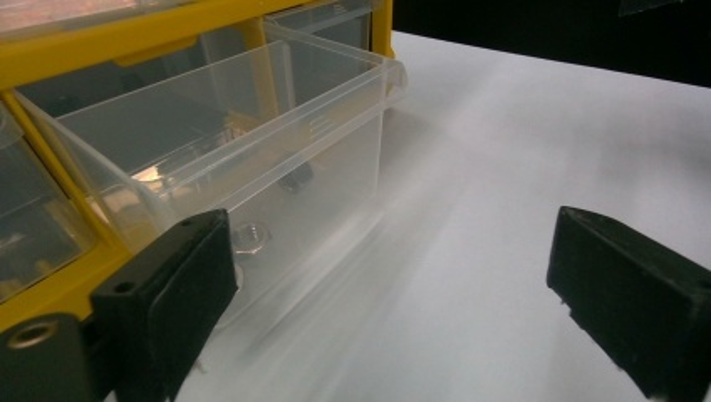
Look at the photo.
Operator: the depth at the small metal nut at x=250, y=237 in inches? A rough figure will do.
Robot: 6 inches from the camera.
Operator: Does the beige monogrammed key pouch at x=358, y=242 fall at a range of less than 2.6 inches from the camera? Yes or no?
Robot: There isn't a beige monogrammed key pouch in this view.
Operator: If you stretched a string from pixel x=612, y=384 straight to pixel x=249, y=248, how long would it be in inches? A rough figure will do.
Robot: Roughly 7 inches in a straight line.
